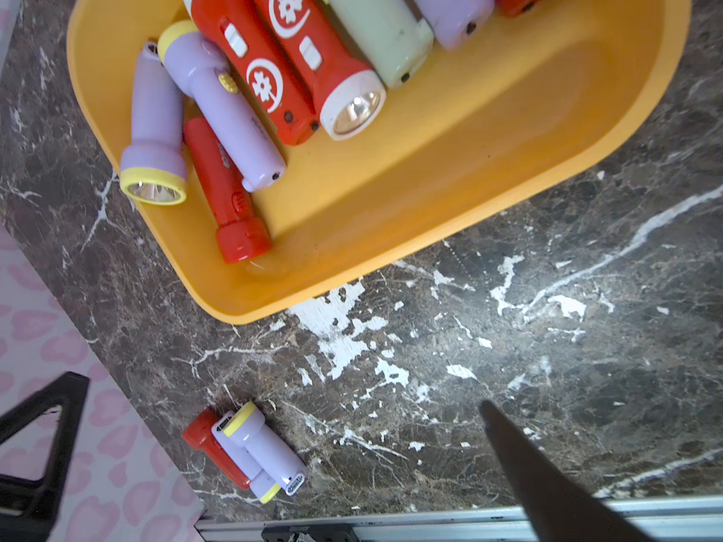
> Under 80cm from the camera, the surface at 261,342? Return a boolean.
True
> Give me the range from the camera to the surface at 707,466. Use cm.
In this image, the depth of the surface at 707,466 is roughly 19.9cm.
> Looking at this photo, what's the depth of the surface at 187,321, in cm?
The camera sees the surface at 187,321 at a depth of 40.1cm.
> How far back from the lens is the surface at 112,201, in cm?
In camera coordinates, the surface at 112,201 has a depth of 42.0cm.
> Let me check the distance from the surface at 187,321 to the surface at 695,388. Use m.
The distance from the surface at 187,321 to the surface at 695,388 is 0.494m.
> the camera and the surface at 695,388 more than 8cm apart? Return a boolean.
True
